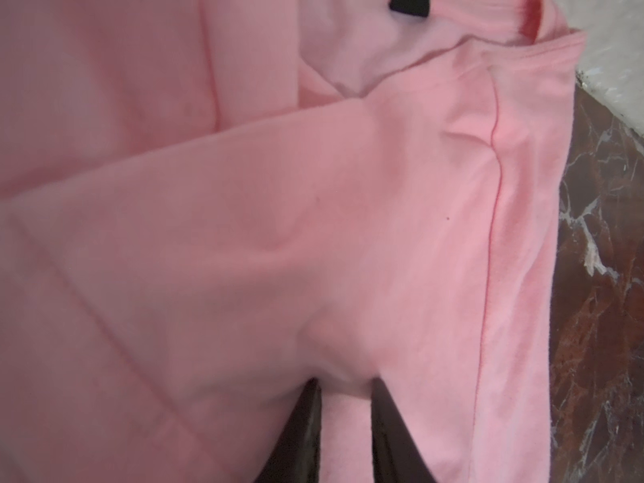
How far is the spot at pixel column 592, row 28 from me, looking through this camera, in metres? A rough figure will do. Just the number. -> 0.16
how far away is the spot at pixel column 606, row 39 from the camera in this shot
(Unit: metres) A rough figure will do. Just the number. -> 0.16
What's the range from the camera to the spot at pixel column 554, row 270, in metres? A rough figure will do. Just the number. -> 0.16
